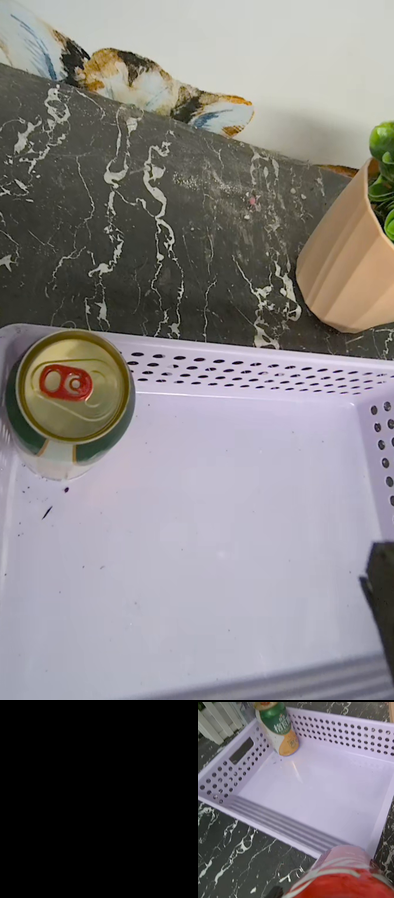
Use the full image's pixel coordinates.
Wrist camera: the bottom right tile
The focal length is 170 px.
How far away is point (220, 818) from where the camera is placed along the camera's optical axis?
41.6cm

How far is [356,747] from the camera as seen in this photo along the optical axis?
36.1 centimetres

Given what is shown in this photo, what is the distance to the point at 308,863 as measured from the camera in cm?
29.0

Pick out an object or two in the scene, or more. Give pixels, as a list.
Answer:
- red can [340,865]

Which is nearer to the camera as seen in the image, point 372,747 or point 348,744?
point 372,747

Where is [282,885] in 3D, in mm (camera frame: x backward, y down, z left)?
(-288, 129, 19)

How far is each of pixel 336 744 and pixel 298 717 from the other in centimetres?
10.7

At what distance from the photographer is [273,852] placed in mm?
326

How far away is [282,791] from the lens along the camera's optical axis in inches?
15.59

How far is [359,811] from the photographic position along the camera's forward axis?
0.30 m

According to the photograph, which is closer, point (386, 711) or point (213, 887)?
point (213, 887)

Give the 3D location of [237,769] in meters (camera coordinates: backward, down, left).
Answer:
(-0.418, -0.062, 0.120)

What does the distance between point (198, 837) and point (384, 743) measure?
417mm

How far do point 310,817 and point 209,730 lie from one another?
0.40 meters

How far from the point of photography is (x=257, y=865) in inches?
12.78

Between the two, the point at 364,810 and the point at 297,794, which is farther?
the point at 297,794

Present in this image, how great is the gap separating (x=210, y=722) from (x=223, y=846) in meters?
0.36

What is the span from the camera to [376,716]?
1.385 ft
